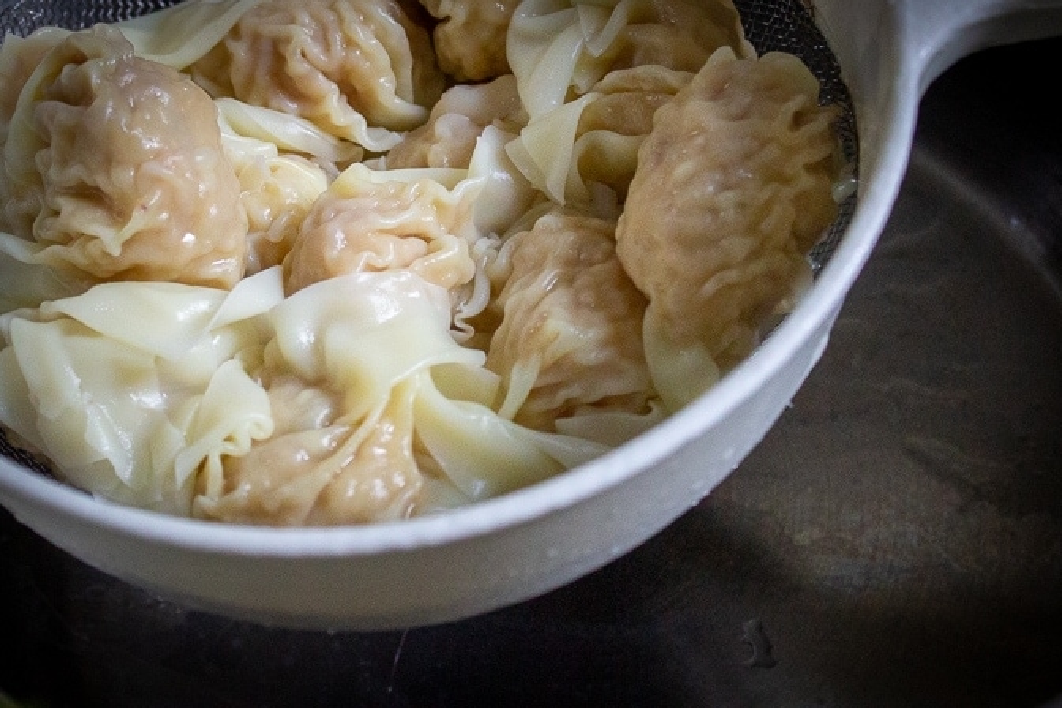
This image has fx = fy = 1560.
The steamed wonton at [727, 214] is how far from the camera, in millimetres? 234
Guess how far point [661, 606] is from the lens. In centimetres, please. 27.4
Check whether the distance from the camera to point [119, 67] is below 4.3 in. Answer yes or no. No.
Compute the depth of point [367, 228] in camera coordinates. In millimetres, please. 252
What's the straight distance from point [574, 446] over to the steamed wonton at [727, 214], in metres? 0.042
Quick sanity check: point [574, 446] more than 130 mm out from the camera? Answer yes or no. Yes.
